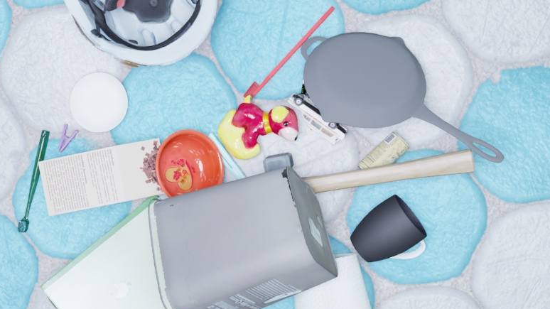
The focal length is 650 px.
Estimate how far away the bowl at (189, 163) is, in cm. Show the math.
Edge pixels: (155, 163), (223, 164)
True size across the view ≈ 11.5 cm
Size in the image = √((223 - 155)² + (164 - 163)²) = 68 px
Depth = focal length · true size / size in the image = 650 · 11.5 / 68 = 109.9 cm
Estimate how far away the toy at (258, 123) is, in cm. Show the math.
Edge pixels: (217, 129), (298, 129)
True size across the view ≈ 13.6 cm
Size in the image = 298 - 217 = 81 px
Depth = focal length · true size / size in the image = 650 · 13.6 / 81 = 109.1 cm
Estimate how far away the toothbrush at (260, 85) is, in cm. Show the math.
Edge pixels: (332, 6), (245, 100)
True size across the view ≈ 21.8 cm
Size in the image = √((332 - 245)² + (100 - 6)²) = 128 px
Depth = focal length · true size / size in the image = 650 · 21.8 / 128 = 110.7 cm
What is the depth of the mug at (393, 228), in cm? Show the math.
Edge pixels: (358, 253), (414, 213)
True size across the view ≈ 11.2 cm
Size in the image = √((414 - 358)² + (253 - 213)²) = 69 px
Depth = focal length · true size / size in the image = 650 · 11.2 / 69 = 105.5 cm
